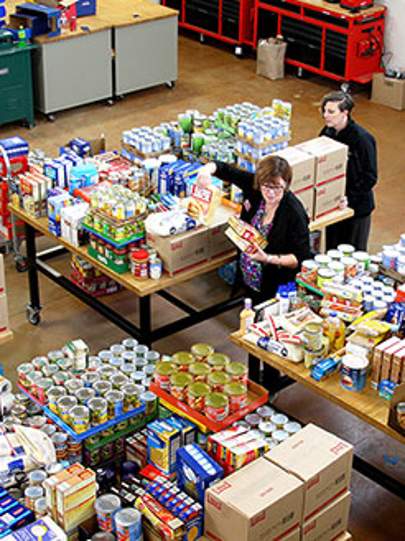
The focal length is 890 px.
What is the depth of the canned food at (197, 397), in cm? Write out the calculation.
Edge pixels: (203, 382), (192, 409)
Real span ≈ 15.0 cm
Apparent span = √((203 − 192)² + (409 − 382)²) = 29 px
Depth = focal length × real span ÷ apparent span = 890 × 15.0 ÷ 29 = 460.3 cm
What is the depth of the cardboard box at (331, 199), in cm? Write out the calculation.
Edge pixels: (344, 175), (315, 218)
Real span ≈ 39.8 cm
Apparent span = √((344 − 315)² + (218 − 175)²) = 52 px
Depth = focal length × real span ÷ apparent span = 890 × 39.8 ÷ 52 = 681.2 cm
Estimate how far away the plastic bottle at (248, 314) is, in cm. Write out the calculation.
Edge pixels: (245, 298), (245, 334)
Real span ≈ 21.6 cm
Apparent span = 334 − 298 = 36 px
Depth = focal length × real span ÷ apparent span = 890 × 21.6 ÷ 36 = 534.0 cm
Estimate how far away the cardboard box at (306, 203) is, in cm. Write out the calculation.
Edge pixels: (303, 189), (312, 221)
Real span ≈ 24.7 cm
Apparent span = √((312 − 303)² + (221 − 189)²) = 33 px
Depth = focal length × real span ÷ apparent span = 890 × 24.7 ÷ 33 = 666.2 cm
